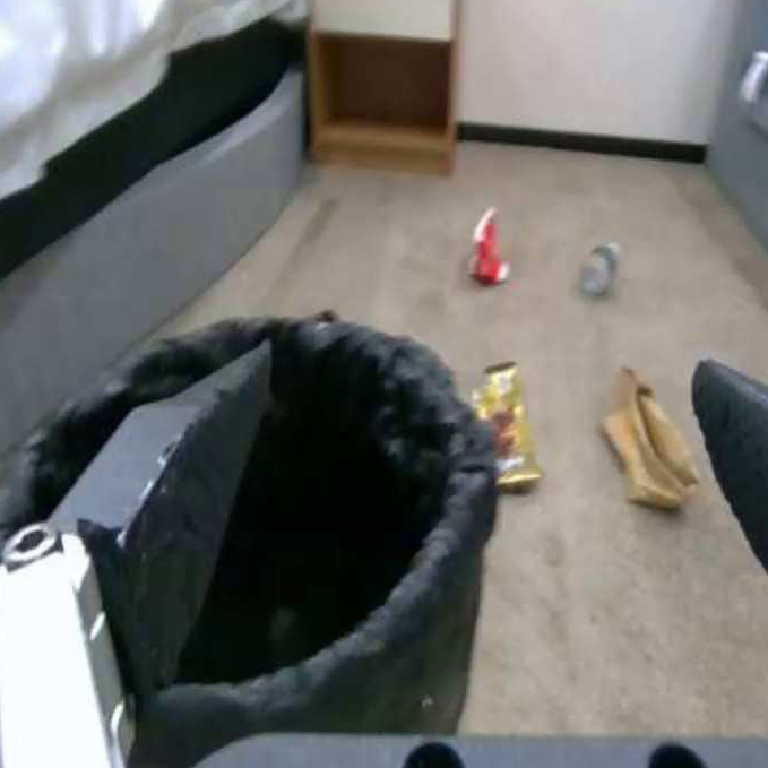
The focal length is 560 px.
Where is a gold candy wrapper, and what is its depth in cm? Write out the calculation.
Location: (501, 398)
Edge pixels: (491, 367), (519, 490)
Apparent size = √((519 - 491)² + (490 - 367)²) = 126 px
Real size ≈ 19.3 cm
Distance = focal length · real size / apparent size = 560 · 19.3 / 126 = 85.8 cm
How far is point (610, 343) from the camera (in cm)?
101.0
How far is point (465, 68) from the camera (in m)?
1.78
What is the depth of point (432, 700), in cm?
28.6
